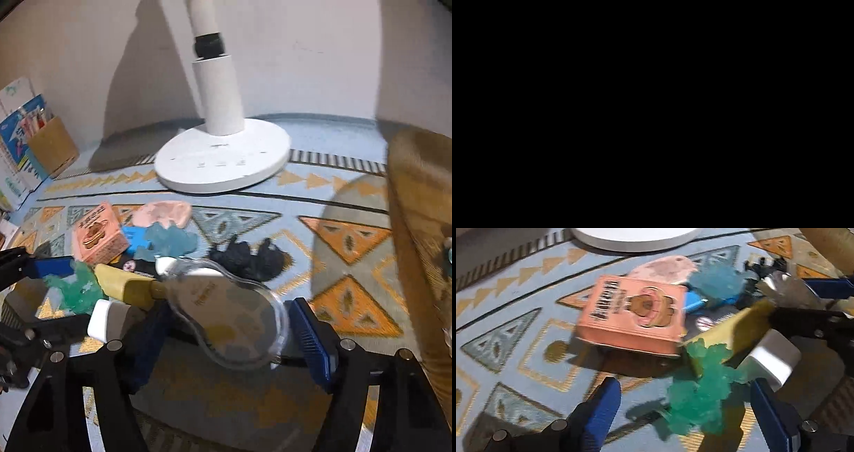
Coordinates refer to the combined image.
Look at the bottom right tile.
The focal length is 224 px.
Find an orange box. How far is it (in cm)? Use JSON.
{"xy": [634, 313], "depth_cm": 11.6}
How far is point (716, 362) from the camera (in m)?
0.11
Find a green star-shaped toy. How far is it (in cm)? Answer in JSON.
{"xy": [701, 396], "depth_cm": 10.3}
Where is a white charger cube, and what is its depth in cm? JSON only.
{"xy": [772, 357], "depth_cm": 11.8}
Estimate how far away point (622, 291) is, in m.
0.12
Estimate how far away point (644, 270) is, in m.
0.17
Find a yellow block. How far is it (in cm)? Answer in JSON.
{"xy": [734, 330], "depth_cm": 13.7}
